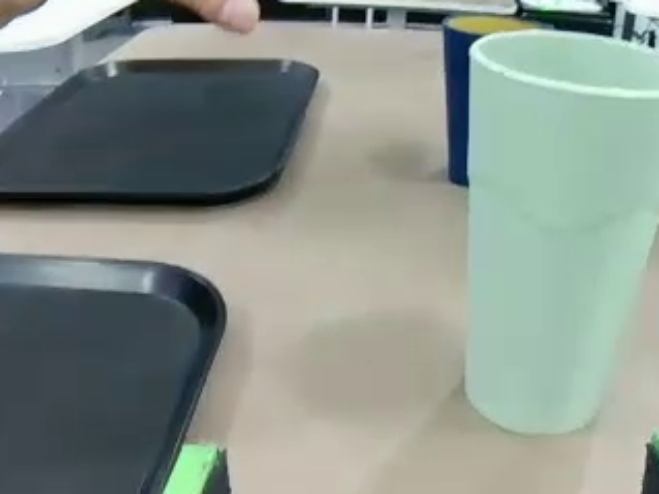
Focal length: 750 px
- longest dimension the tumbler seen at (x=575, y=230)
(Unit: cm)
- about 17.3 centimeters
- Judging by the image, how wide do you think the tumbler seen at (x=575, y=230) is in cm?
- about 7.3 centimeters
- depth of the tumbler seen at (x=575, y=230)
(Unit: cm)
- about 26.5 centimeters
